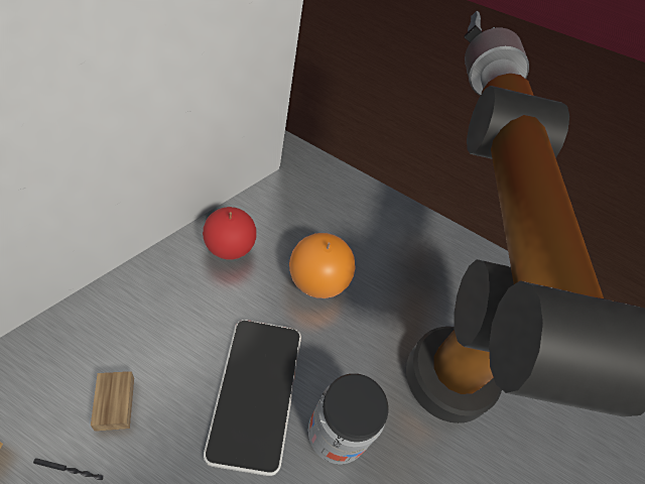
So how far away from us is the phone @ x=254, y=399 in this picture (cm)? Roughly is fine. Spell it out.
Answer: Fifty-three centimetres.
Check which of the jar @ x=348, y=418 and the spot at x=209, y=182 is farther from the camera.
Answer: The spot at x=209, y=182.
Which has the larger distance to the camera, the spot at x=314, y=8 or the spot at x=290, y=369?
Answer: The spot at x=314, y=8.
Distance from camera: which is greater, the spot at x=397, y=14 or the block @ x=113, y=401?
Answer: The spot at x=397, y=14.
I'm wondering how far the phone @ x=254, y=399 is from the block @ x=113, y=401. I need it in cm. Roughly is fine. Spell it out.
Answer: Fourteen centimetres.
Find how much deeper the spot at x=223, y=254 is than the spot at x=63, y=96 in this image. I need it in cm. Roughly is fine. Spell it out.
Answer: Twenty centimetres.
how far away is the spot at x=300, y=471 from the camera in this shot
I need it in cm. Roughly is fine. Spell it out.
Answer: Fifty-one centimetres.
